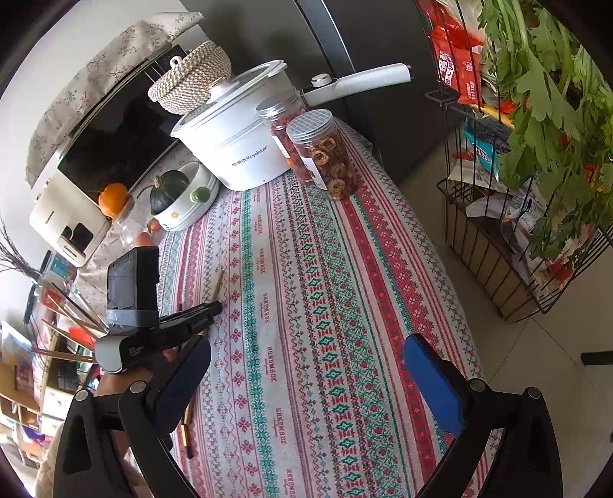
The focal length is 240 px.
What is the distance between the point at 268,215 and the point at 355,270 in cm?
17.7

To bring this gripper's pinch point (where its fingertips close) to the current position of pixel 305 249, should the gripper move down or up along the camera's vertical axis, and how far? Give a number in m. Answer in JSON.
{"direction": "up", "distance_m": 0.062}

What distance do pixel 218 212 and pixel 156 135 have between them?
33.1 centimetres

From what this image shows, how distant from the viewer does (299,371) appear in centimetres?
22.9

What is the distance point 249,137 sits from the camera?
1.001ft

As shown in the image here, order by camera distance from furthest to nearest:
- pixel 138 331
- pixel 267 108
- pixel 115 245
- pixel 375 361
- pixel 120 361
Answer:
pixel 115 245, pixel 267 108, pixel 375 361, pixel 138 331, pixel 120 361

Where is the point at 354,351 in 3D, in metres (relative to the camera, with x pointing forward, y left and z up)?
(0.216, -0.045, -0.080)

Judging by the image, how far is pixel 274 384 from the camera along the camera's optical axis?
232 mm

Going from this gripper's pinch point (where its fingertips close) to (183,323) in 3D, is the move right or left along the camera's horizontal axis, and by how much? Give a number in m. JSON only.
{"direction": "left", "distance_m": 0.120}

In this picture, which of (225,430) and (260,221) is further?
(260,221)

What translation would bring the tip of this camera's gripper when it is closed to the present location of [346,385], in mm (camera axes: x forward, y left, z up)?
(75, -35, -74)

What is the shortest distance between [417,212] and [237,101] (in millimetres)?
532

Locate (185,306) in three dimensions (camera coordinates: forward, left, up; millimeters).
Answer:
(347, 201, -61)

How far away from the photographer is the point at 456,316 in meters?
0.190

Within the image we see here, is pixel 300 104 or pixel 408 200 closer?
pixel 300 104

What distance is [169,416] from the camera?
0.205 ft

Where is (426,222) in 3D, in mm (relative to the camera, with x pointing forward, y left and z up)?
(570, -319, 126)

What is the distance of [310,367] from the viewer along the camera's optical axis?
0.743 ft

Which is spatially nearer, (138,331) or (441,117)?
(138,331)

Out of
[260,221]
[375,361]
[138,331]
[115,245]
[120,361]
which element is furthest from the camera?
[115,245]

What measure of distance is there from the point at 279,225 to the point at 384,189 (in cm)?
15.8

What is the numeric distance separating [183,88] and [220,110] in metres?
0.138

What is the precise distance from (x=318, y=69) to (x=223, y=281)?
0.506 m

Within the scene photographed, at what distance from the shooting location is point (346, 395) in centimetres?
19.9

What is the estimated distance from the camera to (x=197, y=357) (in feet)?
0.304

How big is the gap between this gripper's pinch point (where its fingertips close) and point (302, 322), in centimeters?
12.9

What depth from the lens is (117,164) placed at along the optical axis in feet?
1.380
